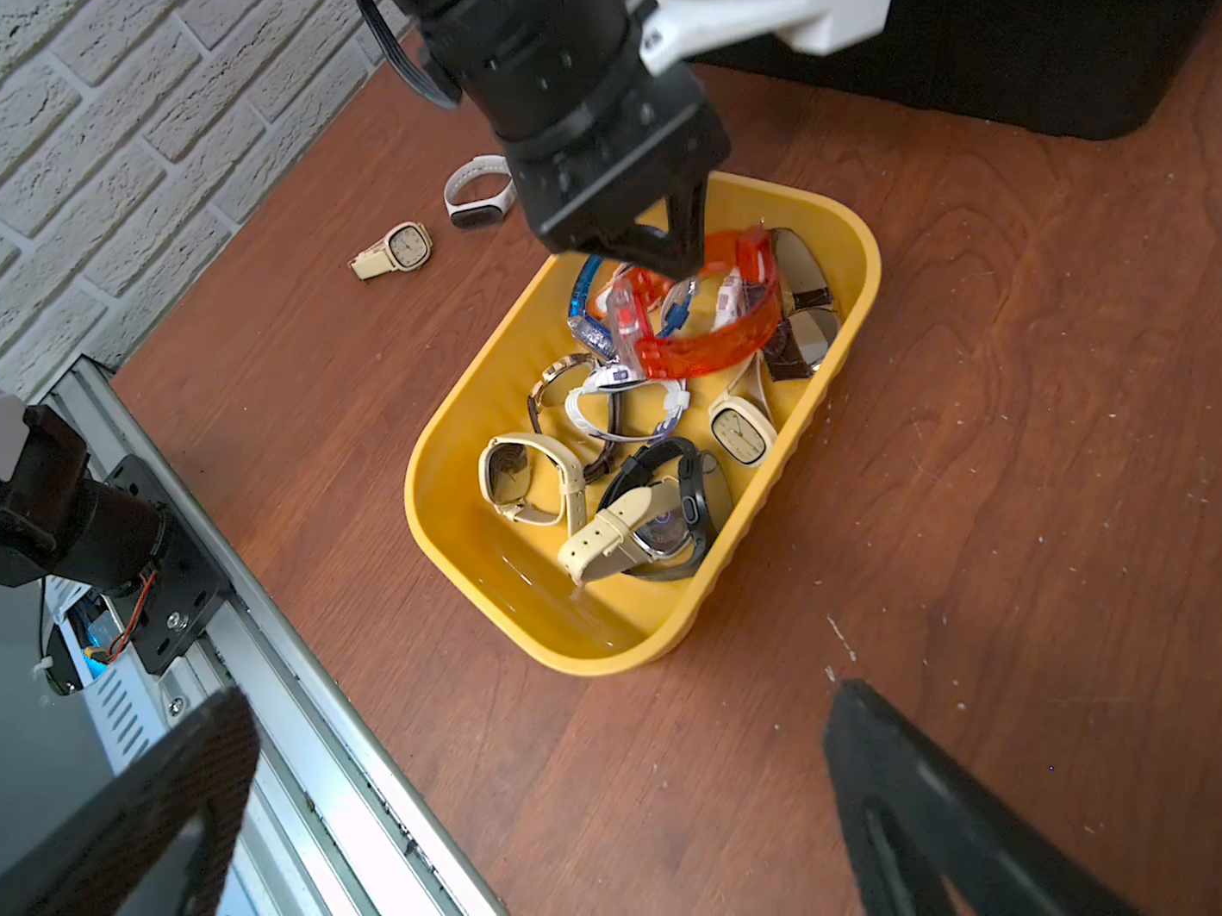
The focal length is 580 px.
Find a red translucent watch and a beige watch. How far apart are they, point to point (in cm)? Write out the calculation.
Red translucent watch: pixel (677, 358), depth ≈ 29.2 cm
Beige watch: pixel (402, 250), depth ≈ 48.2 cm
Gap in the image plane ≈ 20.9 cm
Depth gap = 48.2 − 29.2 = 19.0 cm
Distance = √(gap in the image plane² + depth gap²) = √(20.9² + 19.0²) = 28.2 cm
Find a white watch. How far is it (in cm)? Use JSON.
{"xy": [476, 214], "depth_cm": 47.8}
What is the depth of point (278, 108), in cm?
70.6
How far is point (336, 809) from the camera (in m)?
0.304
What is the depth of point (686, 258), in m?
0.243
